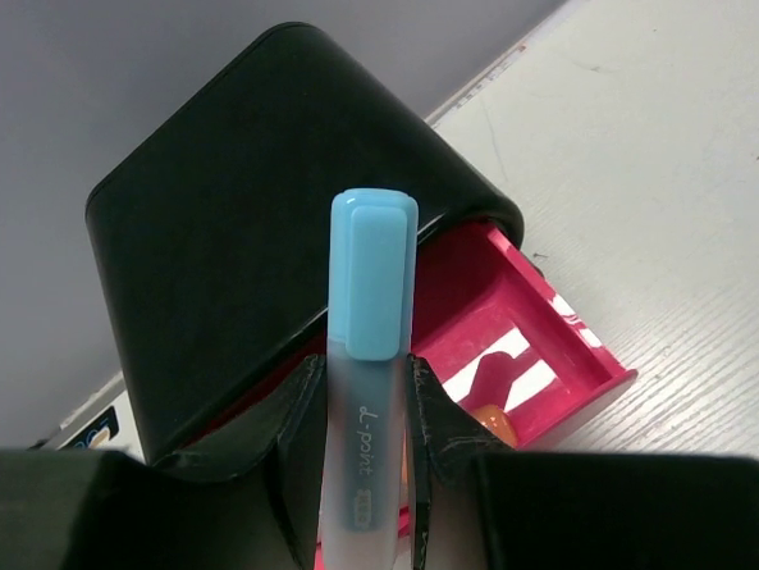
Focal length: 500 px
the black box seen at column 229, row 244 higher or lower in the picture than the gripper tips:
higher
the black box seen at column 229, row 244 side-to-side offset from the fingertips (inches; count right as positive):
-2.6
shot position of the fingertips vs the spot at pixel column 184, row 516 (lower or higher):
higher
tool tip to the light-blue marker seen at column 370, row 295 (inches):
1.2
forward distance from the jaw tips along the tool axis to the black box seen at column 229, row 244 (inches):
3.4
